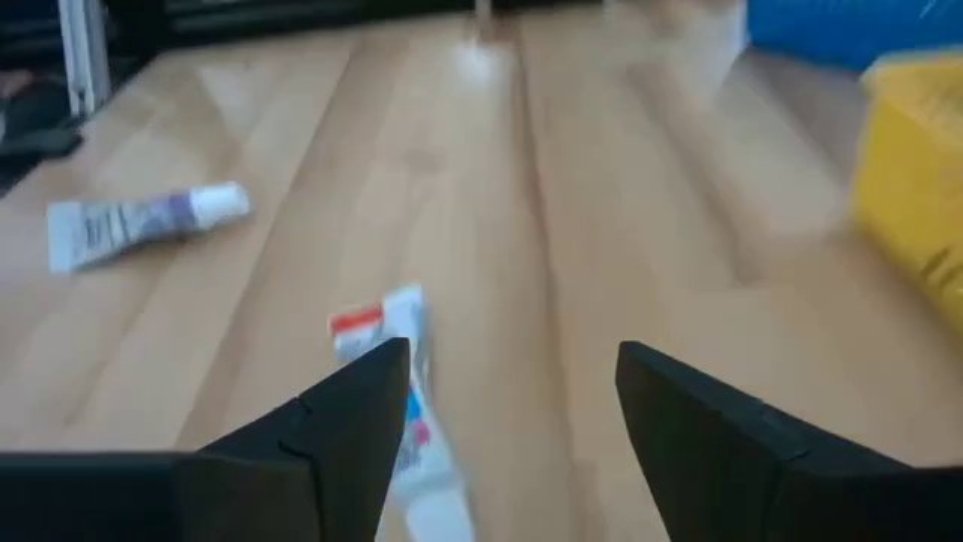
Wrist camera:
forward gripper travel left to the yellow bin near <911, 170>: 7.4 cm.
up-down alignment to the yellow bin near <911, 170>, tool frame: 3.0 cm up.
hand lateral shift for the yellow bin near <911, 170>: 13.9 cm to the right.
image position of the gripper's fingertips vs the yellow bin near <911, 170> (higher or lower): Lower.
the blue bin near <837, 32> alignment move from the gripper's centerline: 19.6 cm to the right, 8.8 cm up.
